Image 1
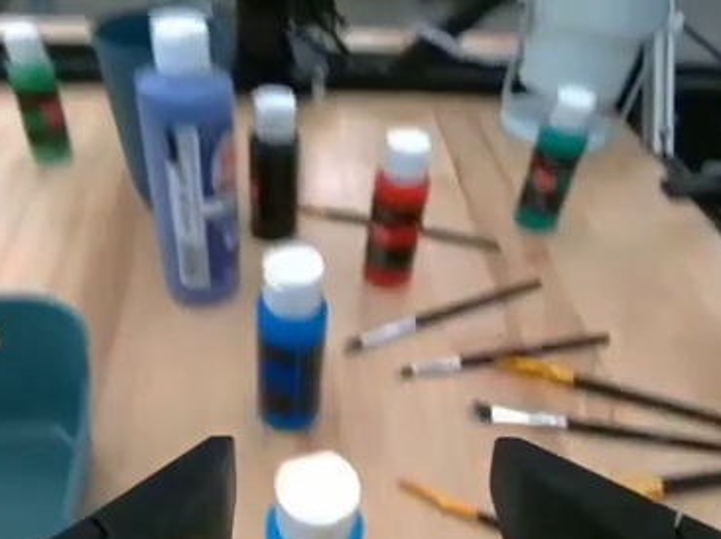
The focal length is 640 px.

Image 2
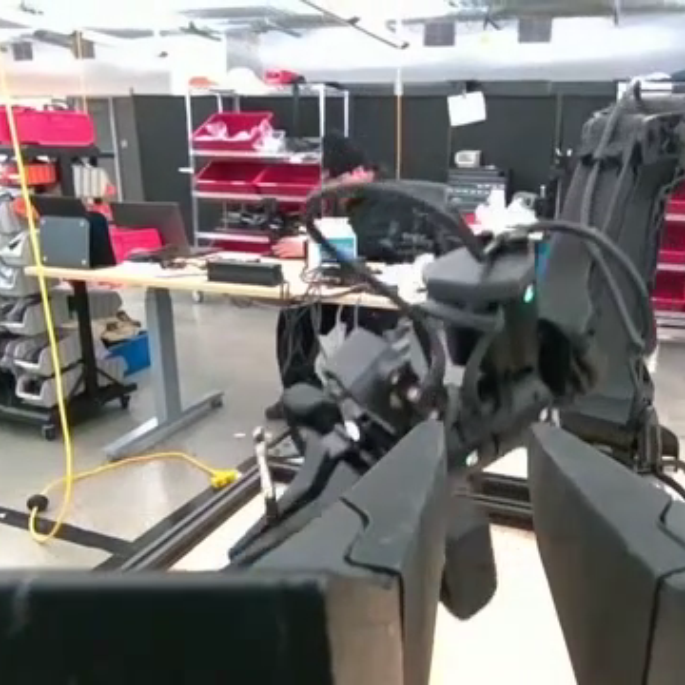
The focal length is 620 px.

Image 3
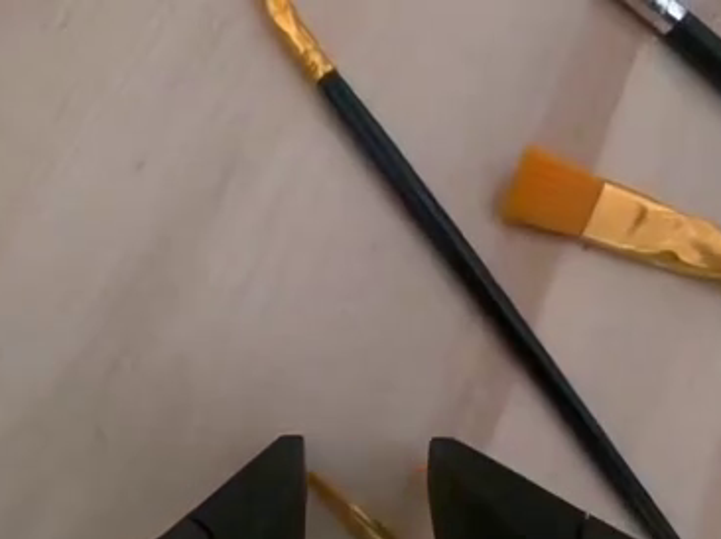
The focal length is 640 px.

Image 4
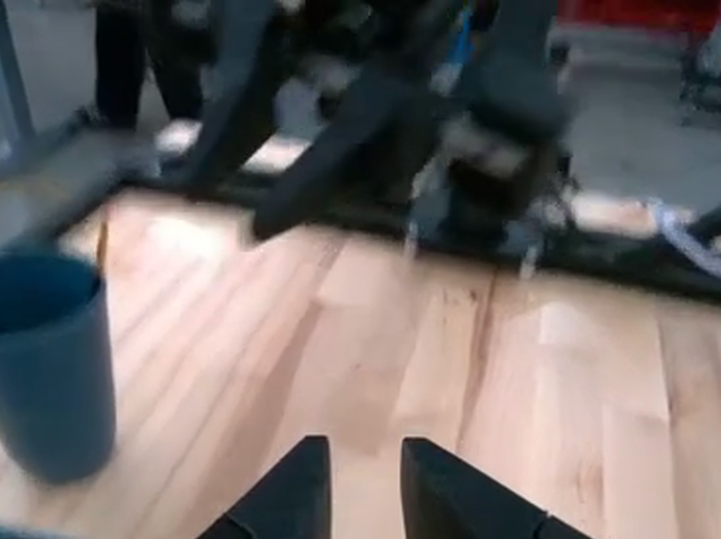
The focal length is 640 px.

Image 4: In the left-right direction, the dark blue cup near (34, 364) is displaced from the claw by 14.4 centimetres left.
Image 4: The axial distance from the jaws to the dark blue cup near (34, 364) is 19.0 centimetres.
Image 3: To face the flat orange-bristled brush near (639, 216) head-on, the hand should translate 5.5 centimetres right and 3.9 centimetres up.
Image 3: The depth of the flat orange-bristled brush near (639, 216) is 12.7 centimetres.
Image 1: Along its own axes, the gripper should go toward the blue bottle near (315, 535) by 0.9 centimetres left and 6.3 centimetres down.
